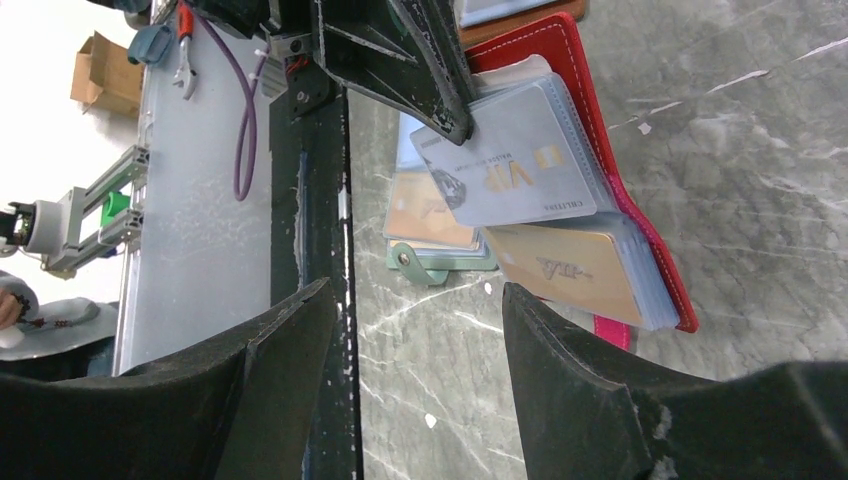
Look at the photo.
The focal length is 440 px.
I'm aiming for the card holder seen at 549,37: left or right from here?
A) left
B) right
B)
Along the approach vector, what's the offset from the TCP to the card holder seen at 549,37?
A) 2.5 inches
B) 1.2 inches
A)
